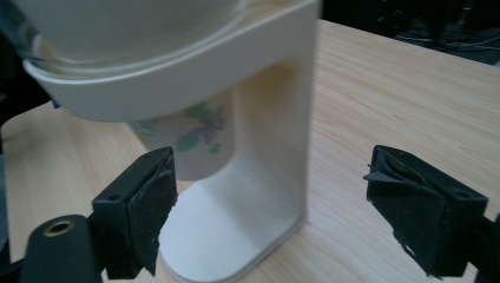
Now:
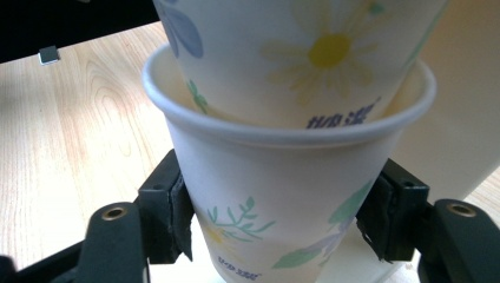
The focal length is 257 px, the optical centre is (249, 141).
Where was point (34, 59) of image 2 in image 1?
[48, 106]
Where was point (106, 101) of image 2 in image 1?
[108, 136]
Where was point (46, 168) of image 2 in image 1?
[73, 189]
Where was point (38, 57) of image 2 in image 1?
[50, 104]
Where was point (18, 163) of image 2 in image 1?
[52, 188]
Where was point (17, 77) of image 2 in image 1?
[37, 122]
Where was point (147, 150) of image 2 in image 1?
hidden
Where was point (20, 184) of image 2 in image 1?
[57, 202]
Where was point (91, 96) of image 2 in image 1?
[96, 132]
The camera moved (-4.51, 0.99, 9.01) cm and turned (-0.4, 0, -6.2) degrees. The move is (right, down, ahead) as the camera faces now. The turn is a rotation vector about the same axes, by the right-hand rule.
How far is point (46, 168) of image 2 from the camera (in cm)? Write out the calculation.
In image 1: (73, 189)
Lens distortion: small
With the camera's turn undone = (73, 189) rotated by (0.4, 0, 6.2) degrees = (69, 168)
Parallax in x = 69 - 46 = 23 px
Pixels from centre = 69 - 249 = -180 px
Depth = (focal length * move right - pixels from centre * move ahead) / parallax = (257 * (-4.51) - (-180) * 9.01) / 23 = (-1159.07 - (-1621.8)) / 23 = 462.73 / 23 = 20.1 cm
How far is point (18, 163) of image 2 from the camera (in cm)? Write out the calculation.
In image 1: (52, 188)
Lens distortion: small
With the camera's turn undone = (52, 188) rotated by (0.4, 0, 6.2) degrees = (48, 165)
Parallax in x = 48 - 18 = 30 px
Pixels from centre = 48 - 249 = -201 px
Depth = (focal length * move right - pixels from centre * move ahead) / parallax = (257 * (-4.51) - (-201) * 9.01) / 30 = (-1159.07 - (-1811.01)) / 30 = 651.94 / 30 = 21.7 cm
